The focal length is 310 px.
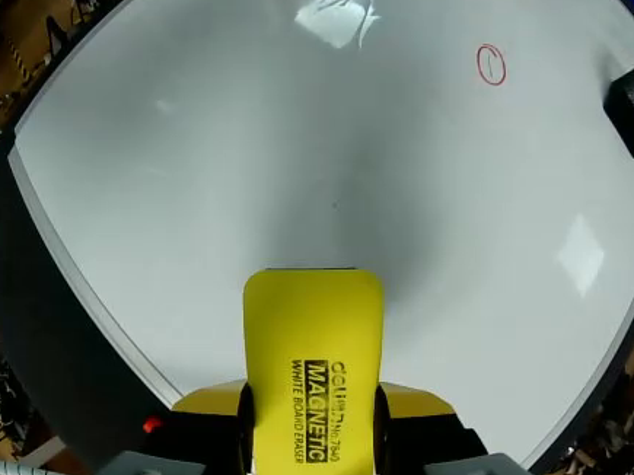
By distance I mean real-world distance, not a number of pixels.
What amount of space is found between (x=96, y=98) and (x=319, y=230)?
0.218 m

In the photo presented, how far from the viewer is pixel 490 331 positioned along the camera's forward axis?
0.571 feet

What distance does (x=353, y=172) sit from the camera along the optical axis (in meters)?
0.182

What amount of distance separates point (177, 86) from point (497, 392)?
0.319 metres

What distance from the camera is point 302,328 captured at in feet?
0.330

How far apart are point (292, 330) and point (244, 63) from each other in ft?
0.601

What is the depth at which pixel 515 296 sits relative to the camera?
0.175 meters

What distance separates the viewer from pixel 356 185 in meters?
0.181

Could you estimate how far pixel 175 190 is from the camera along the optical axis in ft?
0.599

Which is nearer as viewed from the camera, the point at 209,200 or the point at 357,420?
the point at 357,420

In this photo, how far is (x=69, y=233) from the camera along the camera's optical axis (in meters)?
0.182

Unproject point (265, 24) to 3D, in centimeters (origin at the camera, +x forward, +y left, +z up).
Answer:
(19.1, 3.8, 16.3)

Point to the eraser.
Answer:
(315,386)

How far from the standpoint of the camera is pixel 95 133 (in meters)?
0.187

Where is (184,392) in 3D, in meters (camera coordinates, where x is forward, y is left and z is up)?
(0.173, 0.089, -0.103)

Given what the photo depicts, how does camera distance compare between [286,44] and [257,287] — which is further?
[286,44]

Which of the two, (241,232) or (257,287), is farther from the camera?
(241,232)

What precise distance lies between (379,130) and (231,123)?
9.5 centimetres
